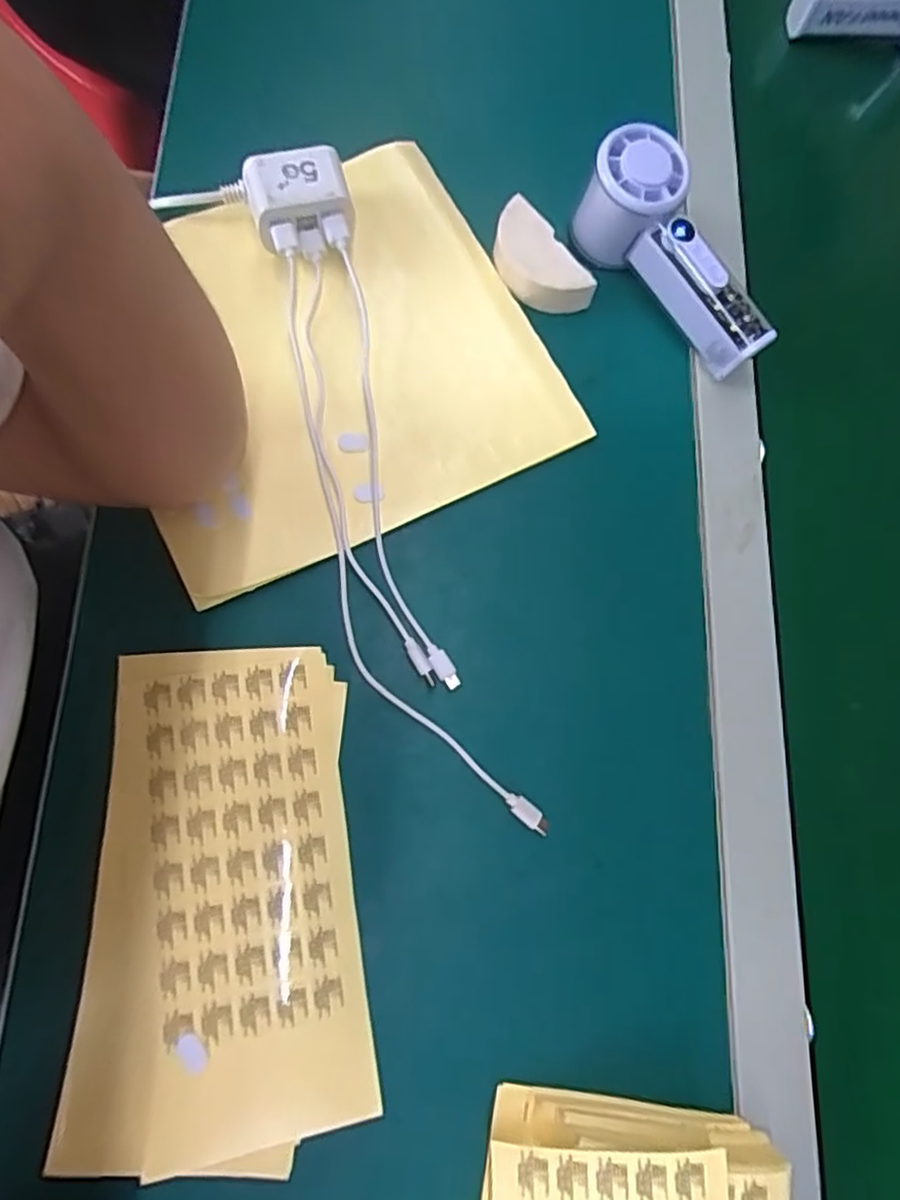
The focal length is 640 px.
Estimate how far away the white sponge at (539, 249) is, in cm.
40.9
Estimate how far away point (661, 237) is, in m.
0.383
